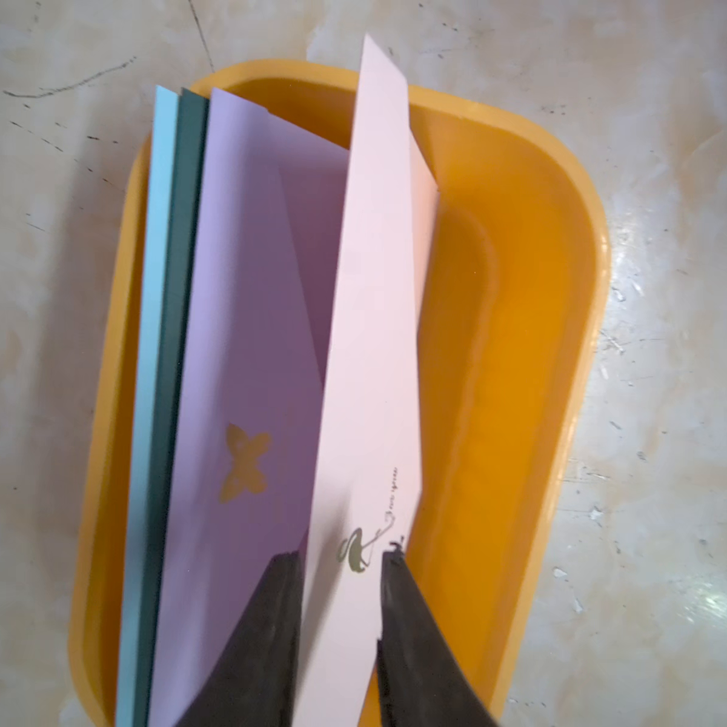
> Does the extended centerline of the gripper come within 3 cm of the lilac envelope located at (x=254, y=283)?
No.
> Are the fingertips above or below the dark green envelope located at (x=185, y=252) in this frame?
Below.
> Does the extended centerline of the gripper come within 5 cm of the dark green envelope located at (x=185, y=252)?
No.
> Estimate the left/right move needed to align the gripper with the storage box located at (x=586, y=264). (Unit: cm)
Right: 9.0 cm.
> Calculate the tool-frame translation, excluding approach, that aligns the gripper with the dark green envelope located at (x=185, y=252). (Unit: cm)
Left: 4.5 cm; up: 5.5 cm.
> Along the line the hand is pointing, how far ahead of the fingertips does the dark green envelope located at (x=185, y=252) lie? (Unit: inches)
2.5 in.
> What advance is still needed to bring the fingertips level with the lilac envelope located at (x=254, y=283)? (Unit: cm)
6.7 cm.
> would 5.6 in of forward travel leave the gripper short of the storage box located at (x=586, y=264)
No.
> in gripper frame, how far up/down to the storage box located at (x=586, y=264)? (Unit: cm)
Up: 4.8 cm.
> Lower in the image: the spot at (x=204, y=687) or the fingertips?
The spot at (x=204, y=687).
